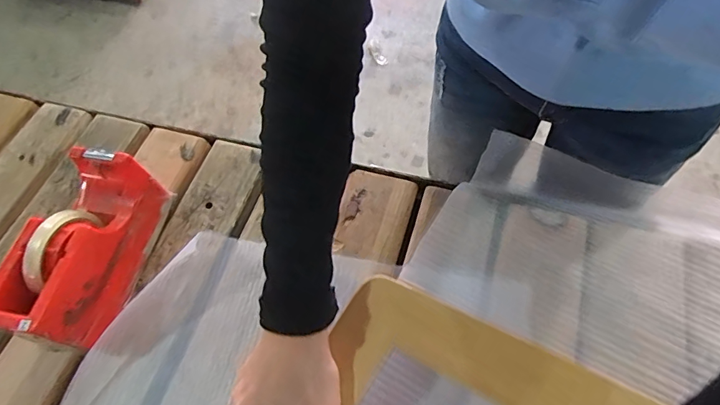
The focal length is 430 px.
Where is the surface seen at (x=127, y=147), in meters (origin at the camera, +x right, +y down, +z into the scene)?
(-0.328, -0.077, 0.617)

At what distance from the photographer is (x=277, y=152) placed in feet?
1.18

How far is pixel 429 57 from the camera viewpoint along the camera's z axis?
5.289ft

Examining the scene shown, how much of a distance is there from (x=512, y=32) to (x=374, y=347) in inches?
12.73

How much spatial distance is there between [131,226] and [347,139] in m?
0.29

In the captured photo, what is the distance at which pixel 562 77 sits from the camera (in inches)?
17.18

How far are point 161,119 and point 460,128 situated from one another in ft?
4.44

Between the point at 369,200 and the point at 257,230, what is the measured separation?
0.14m

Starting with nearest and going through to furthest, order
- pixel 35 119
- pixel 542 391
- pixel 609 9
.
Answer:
pixel 609 9, pixel 542 391, pixel 35 119

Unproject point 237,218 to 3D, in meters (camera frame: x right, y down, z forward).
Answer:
(-0.154, 0.020, 0.547)

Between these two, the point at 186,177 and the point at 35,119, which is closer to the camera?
the point at 186,177

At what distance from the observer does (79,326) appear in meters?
0.43

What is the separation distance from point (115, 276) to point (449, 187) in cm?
39.9

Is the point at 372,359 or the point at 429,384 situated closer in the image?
the point at 372,359

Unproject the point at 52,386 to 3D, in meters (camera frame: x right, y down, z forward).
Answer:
(-0.329, 0.198, 0.463)

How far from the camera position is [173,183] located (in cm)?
57.9

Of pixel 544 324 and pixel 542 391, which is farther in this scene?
pixel 544 324

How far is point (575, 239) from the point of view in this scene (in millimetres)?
488

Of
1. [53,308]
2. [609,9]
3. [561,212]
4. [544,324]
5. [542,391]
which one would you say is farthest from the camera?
[561,212]

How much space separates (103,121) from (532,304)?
2.091ft

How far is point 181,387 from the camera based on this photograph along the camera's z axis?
1.483 feet

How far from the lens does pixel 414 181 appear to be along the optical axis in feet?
1.83

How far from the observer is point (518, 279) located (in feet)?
1.56
